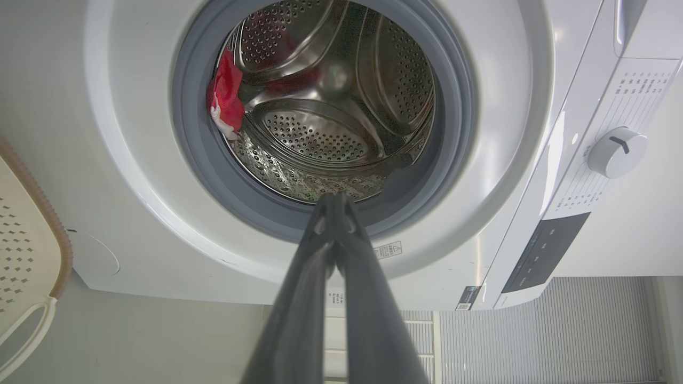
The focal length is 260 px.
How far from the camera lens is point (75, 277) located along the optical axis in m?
0.479

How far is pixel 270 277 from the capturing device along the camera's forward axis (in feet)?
1.401

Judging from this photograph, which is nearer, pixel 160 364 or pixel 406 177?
pixel 406 177

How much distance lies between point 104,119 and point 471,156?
433 millimetres

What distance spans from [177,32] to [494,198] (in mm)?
408

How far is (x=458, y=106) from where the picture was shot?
277mm

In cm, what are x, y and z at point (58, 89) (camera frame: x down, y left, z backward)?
(-10.7, 30.8, -27.3)

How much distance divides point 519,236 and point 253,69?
0.646m

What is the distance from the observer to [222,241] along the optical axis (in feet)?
1.346

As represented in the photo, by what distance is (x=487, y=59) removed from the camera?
0.849ft

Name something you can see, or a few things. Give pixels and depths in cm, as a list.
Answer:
- clothes [229,96]: 38.3 cm

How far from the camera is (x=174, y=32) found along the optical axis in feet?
0.853

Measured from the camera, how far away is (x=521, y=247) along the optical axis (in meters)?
0.371

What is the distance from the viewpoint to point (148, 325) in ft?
2.184

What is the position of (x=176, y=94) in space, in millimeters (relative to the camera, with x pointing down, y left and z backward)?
(-103, 183, -293)

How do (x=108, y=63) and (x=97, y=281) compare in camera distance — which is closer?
(x=108, y=63)

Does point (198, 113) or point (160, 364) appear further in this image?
point (160, 364)

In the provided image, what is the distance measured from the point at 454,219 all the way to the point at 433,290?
0.442 ft
